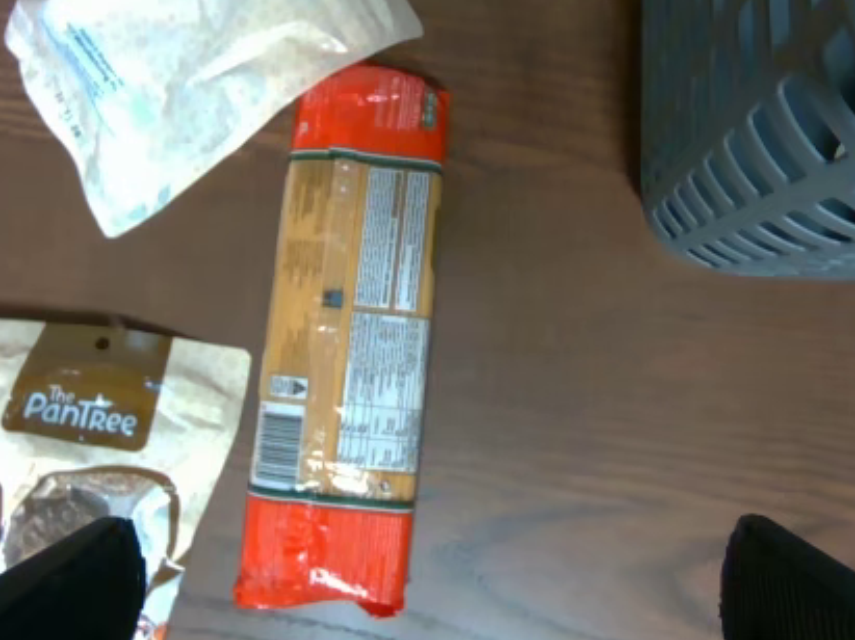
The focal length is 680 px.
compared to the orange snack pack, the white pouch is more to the left in this shot.
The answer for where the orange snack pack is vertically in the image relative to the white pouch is down.
